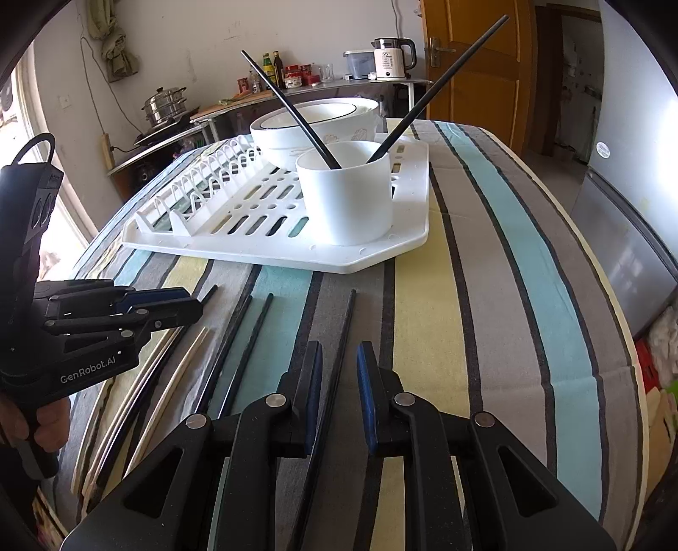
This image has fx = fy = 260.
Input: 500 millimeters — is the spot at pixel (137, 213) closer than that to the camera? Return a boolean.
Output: true
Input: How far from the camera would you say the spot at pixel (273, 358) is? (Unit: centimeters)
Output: Its depth is about 15.0 centimeters.
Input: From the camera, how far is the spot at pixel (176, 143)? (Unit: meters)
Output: I'd say 1.101 meters.
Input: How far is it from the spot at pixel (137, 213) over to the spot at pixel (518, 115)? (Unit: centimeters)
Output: My estimate is 191.6 centimeters.
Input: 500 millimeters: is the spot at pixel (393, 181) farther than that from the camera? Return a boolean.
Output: false
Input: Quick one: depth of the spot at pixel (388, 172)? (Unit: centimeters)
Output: The spot at pixel (388, 172) sits about 16.5 centimeters away.
